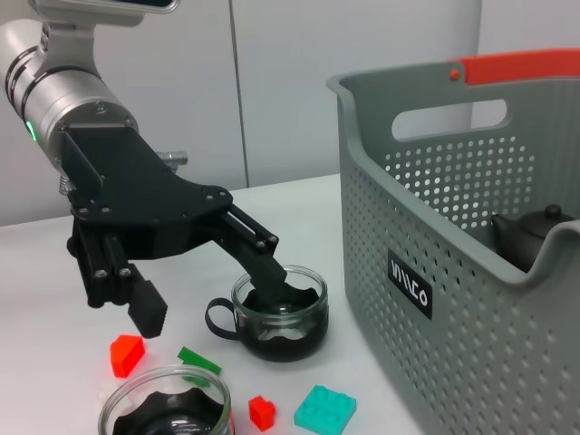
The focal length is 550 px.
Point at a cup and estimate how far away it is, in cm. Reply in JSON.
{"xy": [283, 333], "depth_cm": 40.6}
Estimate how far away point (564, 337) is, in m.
0.21
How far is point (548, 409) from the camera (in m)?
0.23
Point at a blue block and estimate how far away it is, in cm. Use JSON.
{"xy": [324, 412], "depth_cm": 36.4}
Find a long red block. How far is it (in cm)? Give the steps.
Pixel: (128, 349)
Opposite edges: (111, 356), (141, 356)
Size in the image = 141 - 111 = 30 px
Real size: about 2.4 cm
Depth = focal length * real size / size in the image = 550 * 2.4 / 30 = 44.0 cm
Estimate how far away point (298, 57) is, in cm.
72.0
